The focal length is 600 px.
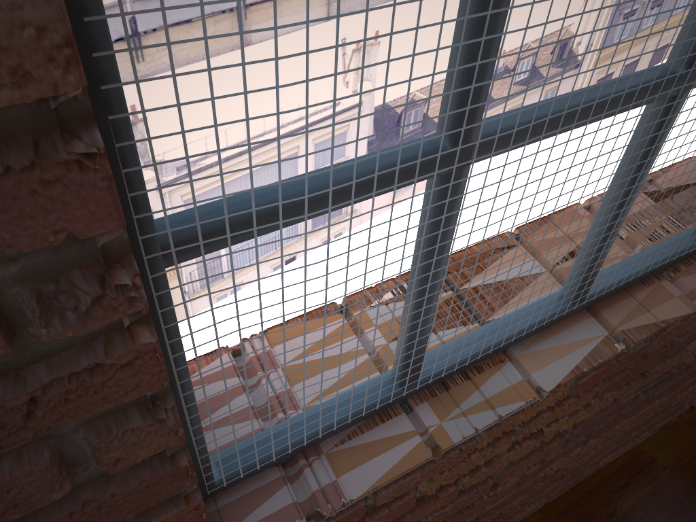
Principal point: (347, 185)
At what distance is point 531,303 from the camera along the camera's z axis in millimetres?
899

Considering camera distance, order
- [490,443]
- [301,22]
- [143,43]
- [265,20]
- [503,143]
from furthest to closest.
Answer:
[265,20] → [143,43] → [490,443] → [503,143] → [301,22]

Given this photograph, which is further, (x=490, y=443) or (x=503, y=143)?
(x=490, y=443)

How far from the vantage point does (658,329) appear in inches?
35.6

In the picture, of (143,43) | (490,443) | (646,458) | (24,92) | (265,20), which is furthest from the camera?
(265,20)

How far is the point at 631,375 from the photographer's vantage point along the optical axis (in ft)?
3.28

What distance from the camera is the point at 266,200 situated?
0.46m

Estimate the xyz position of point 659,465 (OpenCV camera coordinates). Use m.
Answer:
(0.76, 0.68, 1.45)

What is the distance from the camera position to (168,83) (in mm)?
4361

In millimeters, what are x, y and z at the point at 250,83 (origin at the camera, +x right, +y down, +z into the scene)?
(-791, -831, 4850)

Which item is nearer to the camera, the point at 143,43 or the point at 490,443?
the point at 490,443

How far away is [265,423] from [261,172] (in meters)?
4.82

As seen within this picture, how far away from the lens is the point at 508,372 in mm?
837

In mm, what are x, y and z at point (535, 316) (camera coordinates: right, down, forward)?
(276, 193, 882)

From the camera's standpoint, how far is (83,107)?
25cm

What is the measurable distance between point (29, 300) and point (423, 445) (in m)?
0.59

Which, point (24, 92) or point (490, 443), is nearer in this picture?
point (24, 92)

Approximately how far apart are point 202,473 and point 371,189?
13.8 inches

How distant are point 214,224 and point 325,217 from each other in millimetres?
6165

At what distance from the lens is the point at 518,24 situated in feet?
22.7

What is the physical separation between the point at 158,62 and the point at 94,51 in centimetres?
416

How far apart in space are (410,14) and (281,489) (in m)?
5.33

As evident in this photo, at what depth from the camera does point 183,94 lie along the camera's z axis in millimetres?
4498
